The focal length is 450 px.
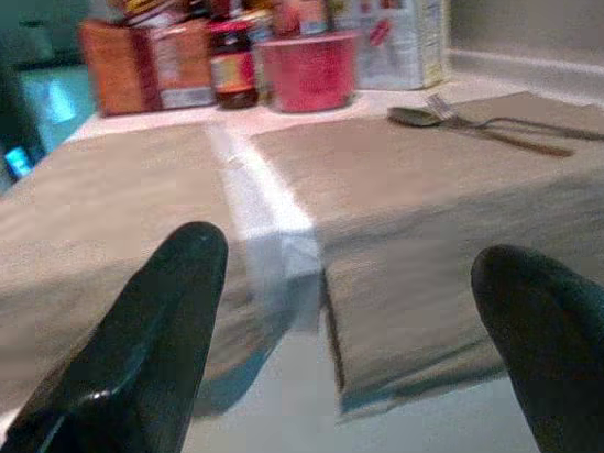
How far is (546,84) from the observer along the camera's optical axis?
1.639 feet

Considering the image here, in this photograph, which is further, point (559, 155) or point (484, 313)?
point (559, 155)

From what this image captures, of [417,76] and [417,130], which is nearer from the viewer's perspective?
[417,130]

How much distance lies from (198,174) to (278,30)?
295 millimetres

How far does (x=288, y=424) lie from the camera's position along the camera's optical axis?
0.35 m

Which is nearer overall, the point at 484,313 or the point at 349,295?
the point at 484,313

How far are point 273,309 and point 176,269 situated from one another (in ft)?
0.67

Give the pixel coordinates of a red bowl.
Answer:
(307, 68)

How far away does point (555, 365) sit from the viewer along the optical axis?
72mm

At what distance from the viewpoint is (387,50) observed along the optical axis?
590 millimetres

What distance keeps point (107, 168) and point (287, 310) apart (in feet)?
0.71

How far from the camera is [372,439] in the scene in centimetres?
37.6

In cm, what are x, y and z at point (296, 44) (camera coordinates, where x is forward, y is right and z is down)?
(49.0, -0.6, -20.0)

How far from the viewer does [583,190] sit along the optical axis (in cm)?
29.6

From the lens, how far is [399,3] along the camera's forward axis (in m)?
0.55

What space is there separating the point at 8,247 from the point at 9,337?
5.1 cm

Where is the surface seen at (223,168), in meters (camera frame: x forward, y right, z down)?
(0.366, -0.063, -0.047)

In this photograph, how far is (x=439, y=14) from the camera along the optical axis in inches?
22.81
